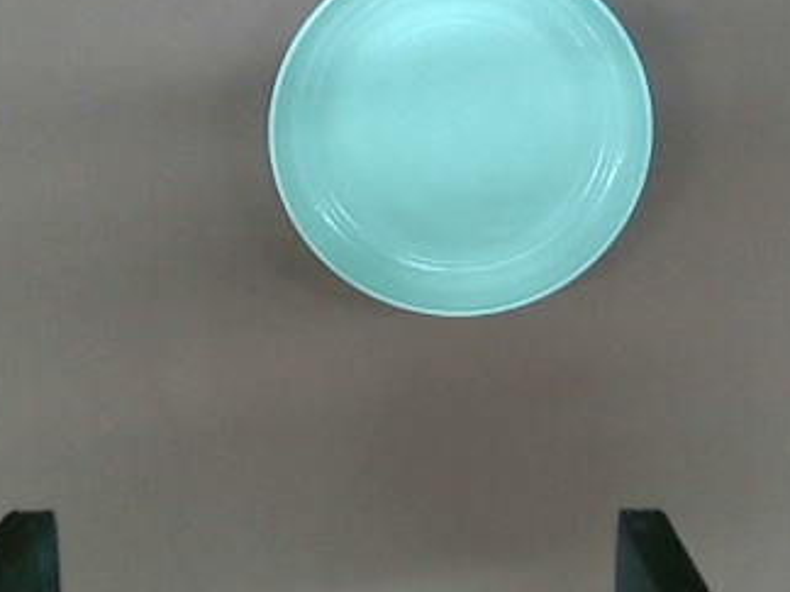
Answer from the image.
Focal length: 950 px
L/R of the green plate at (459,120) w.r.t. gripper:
right
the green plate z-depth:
50.8 centimeters
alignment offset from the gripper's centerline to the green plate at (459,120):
4.2 centimeters to the right, 6.0 centimeters up
